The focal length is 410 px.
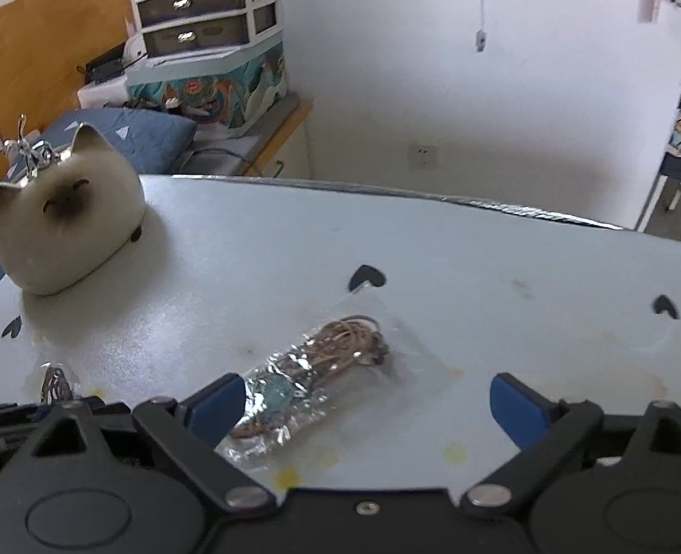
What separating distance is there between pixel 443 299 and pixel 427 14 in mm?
928

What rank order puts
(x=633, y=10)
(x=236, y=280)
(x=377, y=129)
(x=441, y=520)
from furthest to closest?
1. (x=377, y=129)
2. (x=633, y=10)
3. (x=236, y=280)
4. (x=441, y=520)

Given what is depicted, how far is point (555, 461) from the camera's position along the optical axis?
0.201 ft

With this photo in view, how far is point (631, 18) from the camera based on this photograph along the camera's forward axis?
695 millimetres

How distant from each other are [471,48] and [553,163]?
425 millimetres

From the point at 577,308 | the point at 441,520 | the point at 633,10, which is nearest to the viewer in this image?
the point at 441,520

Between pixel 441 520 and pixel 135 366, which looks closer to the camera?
pixel 441 520

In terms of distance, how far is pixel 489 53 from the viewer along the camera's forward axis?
92.2cm

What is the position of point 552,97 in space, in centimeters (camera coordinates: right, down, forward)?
(56.9, -49.3, 94.5)

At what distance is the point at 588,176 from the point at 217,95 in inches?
42.32

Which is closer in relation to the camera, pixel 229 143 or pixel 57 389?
pixel 57 389

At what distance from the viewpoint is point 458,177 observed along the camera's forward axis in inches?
48.23

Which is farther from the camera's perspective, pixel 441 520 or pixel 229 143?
pixel 229 143

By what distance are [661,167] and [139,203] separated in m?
1.380

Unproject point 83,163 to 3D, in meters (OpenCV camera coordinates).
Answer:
(-0.244, -0.106, 0.325)

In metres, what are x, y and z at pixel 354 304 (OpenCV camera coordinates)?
(0.010, 0.021, 0.309)

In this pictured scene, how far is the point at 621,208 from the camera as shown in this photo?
111.6 cm

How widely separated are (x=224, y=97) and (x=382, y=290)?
30.75 inches

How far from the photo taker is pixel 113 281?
350mm

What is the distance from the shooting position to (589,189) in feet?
3.631

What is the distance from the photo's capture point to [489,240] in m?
0.343

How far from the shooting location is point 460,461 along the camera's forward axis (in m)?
0.219
